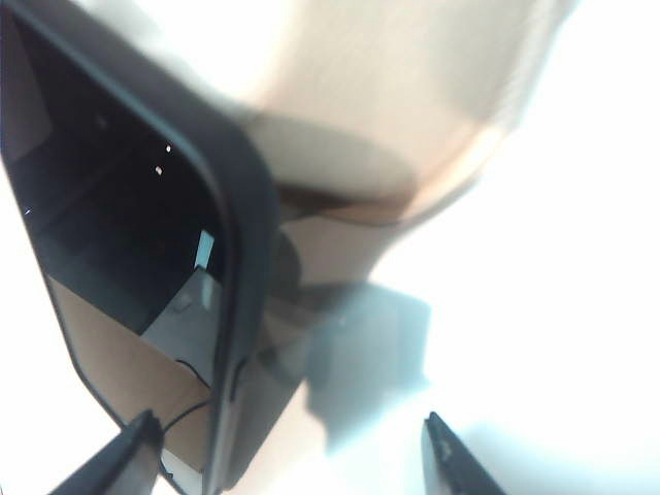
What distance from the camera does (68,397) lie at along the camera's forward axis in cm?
29.1

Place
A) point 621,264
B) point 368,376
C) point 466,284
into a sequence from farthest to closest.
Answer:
point 368,376
point 466,284
point 621,264

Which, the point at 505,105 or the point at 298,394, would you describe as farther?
the point at 298,394

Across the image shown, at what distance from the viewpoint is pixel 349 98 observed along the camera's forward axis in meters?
0.122

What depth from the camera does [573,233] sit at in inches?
3.66

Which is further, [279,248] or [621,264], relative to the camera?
[279,248]

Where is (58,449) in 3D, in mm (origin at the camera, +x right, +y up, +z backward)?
(-190, -139, -321)

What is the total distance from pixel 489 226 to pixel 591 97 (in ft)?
0.103

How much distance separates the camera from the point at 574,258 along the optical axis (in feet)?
0.307

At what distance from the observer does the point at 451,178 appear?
0.107 meters

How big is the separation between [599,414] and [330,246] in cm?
7.5

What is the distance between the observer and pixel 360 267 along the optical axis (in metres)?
0.129

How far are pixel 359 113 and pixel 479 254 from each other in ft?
0.154

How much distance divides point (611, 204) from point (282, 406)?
0.386ft

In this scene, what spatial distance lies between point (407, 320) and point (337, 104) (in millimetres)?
60

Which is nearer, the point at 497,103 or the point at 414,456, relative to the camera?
the point at 497,103

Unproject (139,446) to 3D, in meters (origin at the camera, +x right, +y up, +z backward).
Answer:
(-0.035, -0.036, -0.085)

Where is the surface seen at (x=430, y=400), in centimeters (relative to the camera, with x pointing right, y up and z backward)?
(2.4, -4.0, -12.1)

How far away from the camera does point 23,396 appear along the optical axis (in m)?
0.357

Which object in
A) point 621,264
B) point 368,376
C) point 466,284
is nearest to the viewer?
point 621,264

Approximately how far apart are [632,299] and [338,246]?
0.233ft

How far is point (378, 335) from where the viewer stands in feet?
0.421

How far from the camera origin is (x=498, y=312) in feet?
0.346
